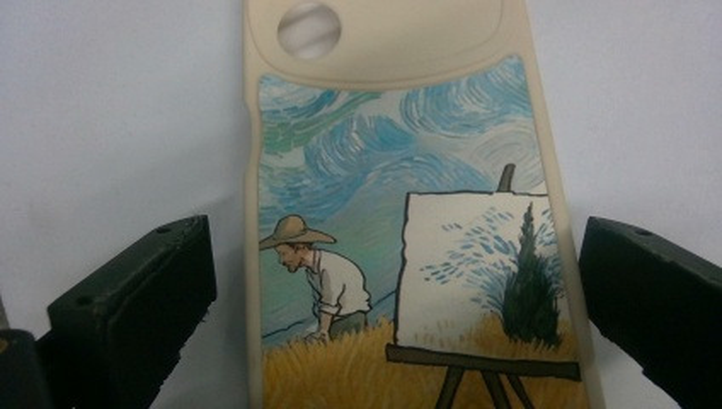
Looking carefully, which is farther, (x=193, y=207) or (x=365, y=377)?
(x=193, y=207)

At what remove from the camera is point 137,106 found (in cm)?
12.0

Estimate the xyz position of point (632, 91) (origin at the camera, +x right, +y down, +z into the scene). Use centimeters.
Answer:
(8.4, -3.5, 11.4)

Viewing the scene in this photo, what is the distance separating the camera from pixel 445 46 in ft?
0.347

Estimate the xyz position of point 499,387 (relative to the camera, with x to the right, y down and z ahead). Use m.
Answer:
(0.032, 0.042, 0.085)

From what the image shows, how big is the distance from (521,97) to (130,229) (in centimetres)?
12.1

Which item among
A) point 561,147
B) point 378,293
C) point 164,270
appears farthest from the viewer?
point 561,147

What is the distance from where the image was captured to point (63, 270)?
0.364 feet

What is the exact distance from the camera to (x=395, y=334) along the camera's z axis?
0.087 meters

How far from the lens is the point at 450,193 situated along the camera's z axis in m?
0.095

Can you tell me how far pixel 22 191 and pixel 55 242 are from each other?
21 millimetres

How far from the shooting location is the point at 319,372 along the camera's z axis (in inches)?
3.37

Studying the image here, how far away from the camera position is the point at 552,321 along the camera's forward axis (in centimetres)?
8.8

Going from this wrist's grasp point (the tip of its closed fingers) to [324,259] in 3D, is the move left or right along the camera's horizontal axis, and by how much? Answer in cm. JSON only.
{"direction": "left", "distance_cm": 1.9}

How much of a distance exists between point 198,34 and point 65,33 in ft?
0.154

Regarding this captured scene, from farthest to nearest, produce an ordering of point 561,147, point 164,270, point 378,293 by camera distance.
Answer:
point 561,147 > point 378,293 > point 164,270

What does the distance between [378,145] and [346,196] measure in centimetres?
1.6

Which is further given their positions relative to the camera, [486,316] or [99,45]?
[99,45]

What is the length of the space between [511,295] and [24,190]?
148 mm

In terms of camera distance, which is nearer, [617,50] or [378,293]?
[378,293]

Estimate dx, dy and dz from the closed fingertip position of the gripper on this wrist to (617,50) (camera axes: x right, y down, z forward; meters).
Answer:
(0.072, -0.057, 0.003)

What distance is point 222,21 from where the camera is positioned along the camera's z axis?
124mm

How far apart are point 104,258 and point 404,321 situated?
0.092 m

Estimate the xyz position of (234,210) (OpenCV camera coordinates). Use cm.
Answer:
(-3.8, 0.2, 11.2)

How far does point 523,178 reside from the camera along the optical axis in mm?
96

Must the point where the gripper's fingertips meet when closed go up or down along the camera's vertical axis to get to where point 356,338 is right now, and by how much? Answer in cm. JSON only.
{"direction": "down", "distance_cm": 2.4}

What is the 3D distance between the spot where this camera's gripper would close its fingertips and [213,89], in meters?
0.073
